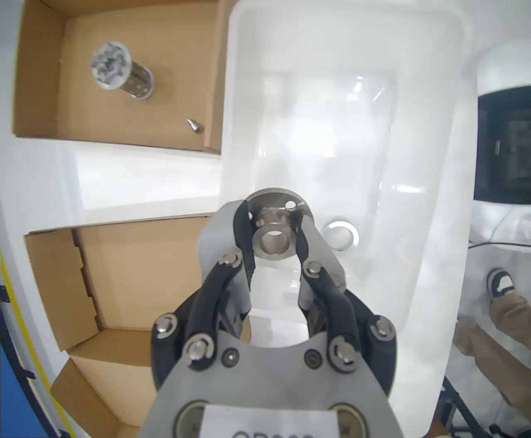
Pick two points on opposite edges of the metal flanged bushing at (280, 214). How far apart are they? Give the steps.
Physical span ≈ 4.8 cm
Edge pixels: (277, 188), (286, 258)
Span in the image = √((286 - 277)² + (258 - 188)²) = 71 px
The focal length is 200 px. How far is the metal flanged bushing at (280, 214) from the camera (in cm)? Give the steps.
Distance = focal length · physical span / span in the image = 200 · 4.8 / 71 = 13.5 cm
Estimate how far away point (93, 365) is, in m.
0.306
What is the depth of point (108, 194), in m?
0.313
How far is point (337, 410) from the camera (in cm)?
5.0
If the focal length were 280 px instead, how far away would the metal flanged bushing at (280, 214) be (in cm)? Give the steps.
Distance = focal length · physical span / span in the image = 280 · 4.8 / 71 = 18.9 cm
